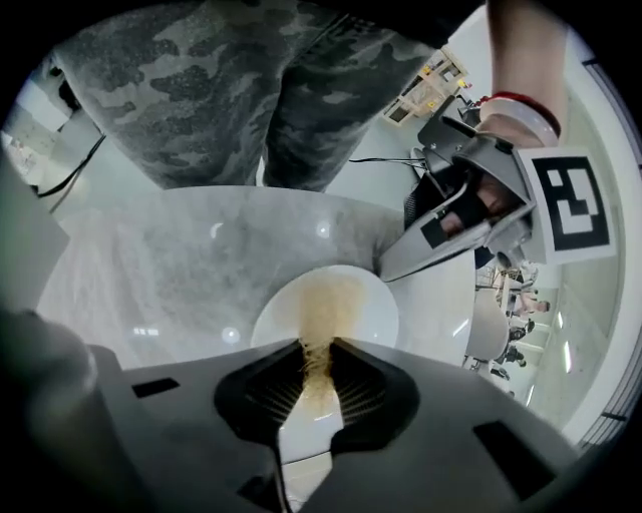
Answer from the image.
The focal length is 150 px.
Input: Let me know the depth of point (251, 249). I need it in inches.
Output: 5 inches.
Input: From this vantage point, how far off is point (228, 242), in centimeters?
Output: 11 centimeters.
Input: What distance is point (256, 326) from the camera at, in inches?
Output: 5 inches.
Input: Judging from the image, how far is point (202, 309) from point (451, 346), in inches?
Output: 17 inches.
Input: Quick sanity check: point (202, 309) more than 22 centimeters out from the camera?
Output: No.
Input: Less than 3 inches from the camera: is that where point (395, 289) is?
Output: No.
